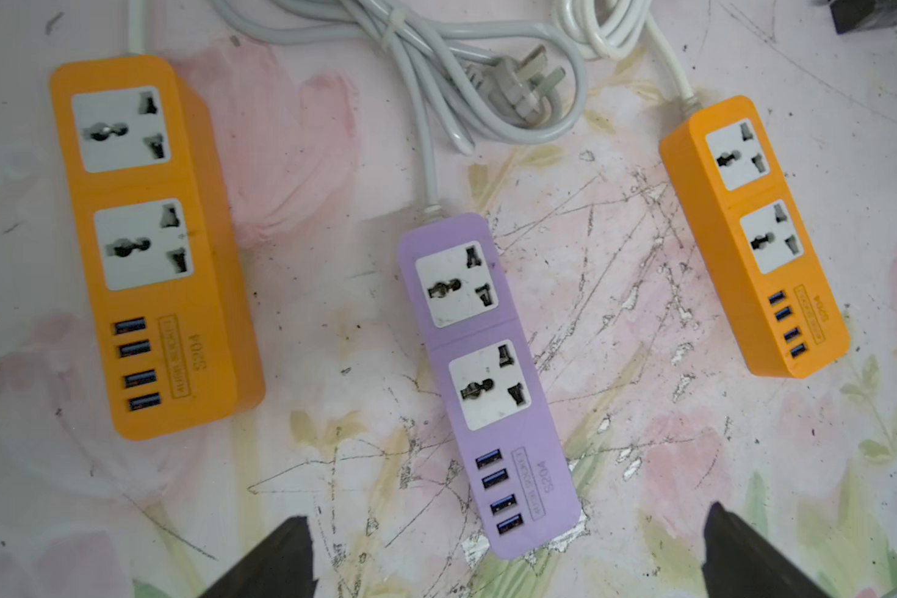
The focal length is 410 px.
### how far r the fingers from the yellow plug @ (724, 170)
[millimeters]
Around 229 mm, I'd say.

